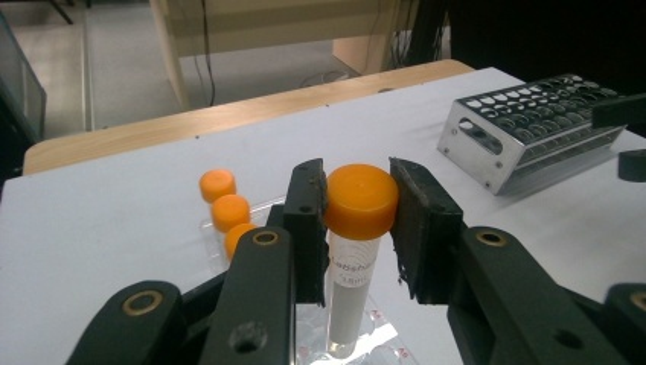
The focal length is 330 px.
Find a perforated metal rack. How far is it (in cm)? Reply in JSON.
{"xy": [517, 128], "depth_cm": 35.9}
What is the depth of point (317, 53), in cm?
245.0
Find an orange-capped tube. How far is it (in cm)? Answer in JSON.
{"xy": [229, 209], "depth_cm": 18.0}
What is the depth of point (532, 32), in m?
1.144
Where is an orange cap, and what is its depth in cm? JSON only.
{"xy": [361, 187], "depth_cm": 9.7}
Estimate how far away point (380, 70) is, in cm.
196.1
